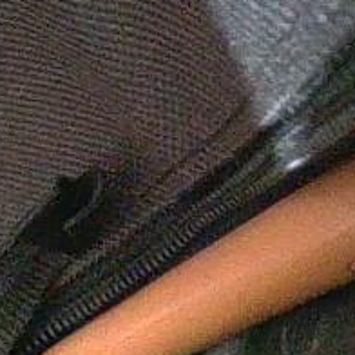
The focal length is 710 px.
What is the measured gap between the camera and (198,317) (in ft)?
0.28

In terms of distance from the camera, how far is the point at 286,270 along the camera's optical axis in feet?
0.26

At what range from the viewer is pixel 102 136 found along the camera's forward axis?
4.15 inches

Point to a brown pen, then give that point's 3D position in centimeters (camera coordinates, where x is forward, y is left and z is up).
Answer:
(268, 272), at (7.9, -1.0, -1.1)

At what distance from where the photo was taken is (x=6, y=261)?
11.2 cm

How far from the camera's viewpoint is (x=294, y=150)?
0.08m

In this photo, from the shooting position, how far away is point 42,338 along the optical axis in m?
0.11

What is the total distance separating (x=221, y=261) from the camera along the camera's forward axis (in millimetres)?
84

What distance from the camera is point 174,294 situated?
89 mm
